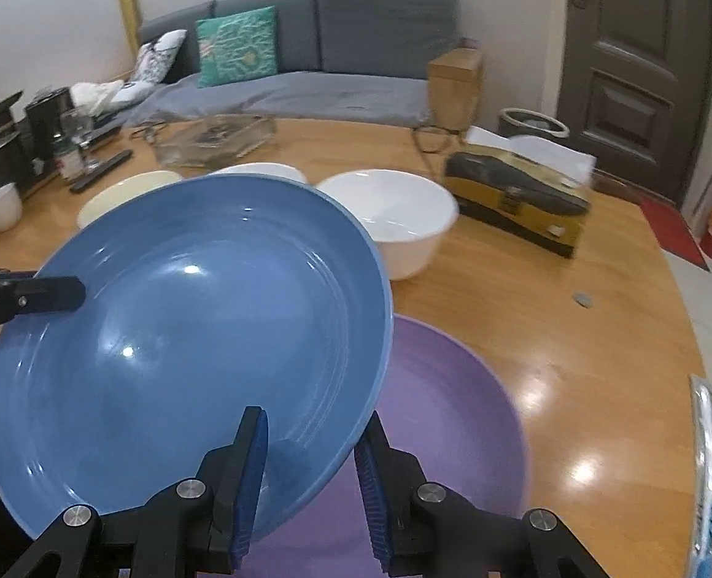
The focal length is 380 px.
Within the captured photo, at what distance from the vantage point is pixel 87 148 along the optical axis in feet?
1.886

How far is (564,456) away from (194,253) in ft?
0.850

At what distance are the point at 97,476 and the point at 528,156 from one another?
0.449 meters

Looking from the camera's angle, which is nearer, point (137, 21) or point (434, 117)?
point (434, 117)

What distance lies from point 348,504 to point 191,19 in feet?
7.371

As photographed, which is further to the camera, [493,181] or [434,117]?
[434,117]

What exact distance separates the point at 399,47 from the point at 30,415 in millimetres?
1700

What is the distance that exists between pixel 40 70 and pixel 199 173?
1863 mm

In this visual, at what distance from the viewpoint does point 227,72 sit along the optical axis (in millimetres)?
1501

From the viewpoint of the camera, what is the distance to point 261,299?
16.9 cm

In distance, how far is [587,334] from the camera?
0.278 metres

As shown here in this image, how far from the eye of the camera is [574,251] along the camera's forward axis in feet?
1.109

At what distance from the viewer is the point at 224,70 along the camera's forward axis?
149.7 centimetres

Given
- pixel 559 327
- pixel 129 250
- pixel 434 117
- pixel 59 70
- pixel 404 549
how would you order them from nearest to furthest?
pixel 404 549, pixel 129 250, pixel 559 327, pixel 434 117, pixel 59 70

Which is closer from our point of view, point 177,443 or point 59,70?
point 177,443

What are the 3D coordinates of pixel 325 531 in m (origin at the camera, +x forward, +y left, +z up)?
(0.168, 0.013, -0.126)

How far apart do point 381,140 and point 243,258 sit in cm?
46.1

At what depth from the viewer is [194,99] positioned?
4.443ft

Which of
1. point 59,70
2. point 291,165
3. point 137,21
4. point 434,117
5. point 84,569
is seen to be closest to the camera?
point 84,569

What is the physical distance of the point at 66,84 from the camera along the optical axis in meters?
1.407

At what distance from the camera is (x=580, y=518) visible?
0.560 feet

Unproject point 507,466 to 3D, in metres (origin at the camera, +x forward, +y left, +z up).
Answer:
(0.171, -0.083, -0.090)

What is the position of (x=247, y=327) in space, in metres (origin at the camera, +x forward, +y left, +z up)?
(0.163, 0.049, -0.017)
